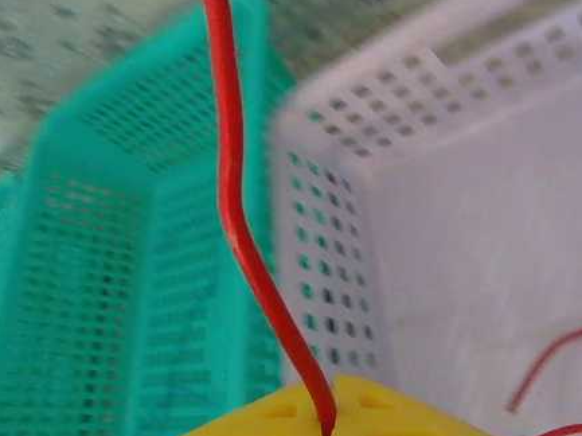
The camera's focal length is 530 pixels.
How far from the camera would you say point (x=94, y=202) is?
=> 17.5 inches
What depth would a depth sensor at the camera report for point (x=442, y=252)?
=> 11.0 inches
Work out how far point (x=39, y=189) is from the camera's viewpoint.
=> 16.6 inches
quick q: point (x=543, y=66) farther from cam than point (x=15, y=225)? Return a boolean.
=> false
Estimate how far from the lens point (x=57, y=330) is.
=> 15.9 inches
I need the actual distance from point (x=442, y=252) to point (x=121, y=194), not the on-screen one.
=> 11.6 inches
Where along the depth axis is point (x=121, y=194), counting from the camera?
=> 18.2 inches
How far does point (x=39, y=189) sit from point (x=15, y=225)?
=> 1.4 inches
